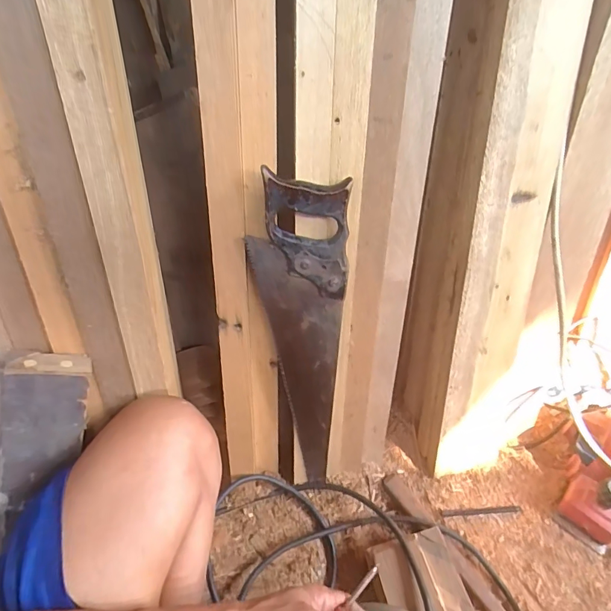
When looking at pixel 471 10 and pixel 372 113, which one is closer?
pixel 372 113

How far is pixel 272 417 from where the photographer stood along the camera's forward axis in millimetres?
618

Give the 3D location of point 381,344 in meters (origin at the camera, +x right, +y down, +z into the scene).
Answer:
(0.104, 0.054, 0.581)

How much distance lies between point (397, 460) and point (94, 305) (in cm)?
53.5

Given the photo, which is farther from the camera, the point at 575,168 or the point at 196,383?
the point at 196,383

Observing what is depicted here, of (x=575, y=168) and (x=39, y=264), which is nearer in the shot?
(x=39, y=264)

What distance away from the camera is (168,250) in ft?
2.433

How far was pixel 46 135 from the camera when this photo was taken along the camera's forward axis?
0.335 meters

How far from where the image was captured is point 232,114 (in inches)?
15.53

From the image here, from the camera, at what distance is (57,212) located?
37.3 cm

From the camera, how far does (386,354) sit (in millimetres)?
590

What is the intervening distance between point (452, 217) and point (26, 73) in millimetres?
501

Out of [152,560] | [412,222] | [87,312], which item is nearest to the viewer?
[152,560]

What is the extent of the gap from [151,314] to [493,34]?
50.4 cm

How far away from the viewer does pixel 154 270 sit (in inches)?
17.35

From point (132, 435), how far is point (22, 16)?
35.1 cm

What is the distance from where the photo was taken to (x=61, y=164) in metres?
0.350

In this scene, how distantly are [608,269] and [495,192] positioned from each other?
1.697 feet

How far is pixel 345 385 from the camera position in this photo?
58.9 centimetres

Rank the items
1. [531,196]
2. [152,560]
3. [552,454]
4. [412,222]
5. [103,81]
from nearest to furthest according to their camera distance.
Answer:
1. [103,81]
2. [152,560]
3. [412,222]
4. [531,196]
5. [552,454]

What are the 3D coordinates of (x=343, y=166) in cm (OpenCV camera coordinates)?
(4.0, -14.7, 45.1)

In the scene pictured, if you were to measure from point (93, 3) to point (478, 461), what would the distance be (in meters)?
0.756

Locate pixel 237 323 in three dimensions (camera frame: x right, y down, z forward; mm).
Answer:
(-83, 22, 517)
